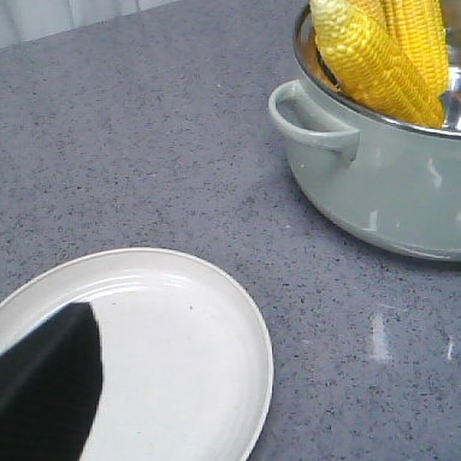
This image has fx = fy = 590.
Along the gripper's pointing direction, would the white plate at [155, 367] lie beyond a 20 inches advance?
No.
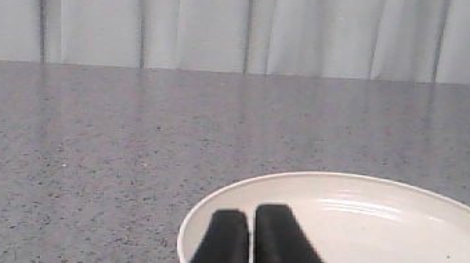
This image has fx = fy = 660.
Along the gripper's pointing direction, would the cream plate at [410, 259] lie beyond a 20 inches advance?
No.
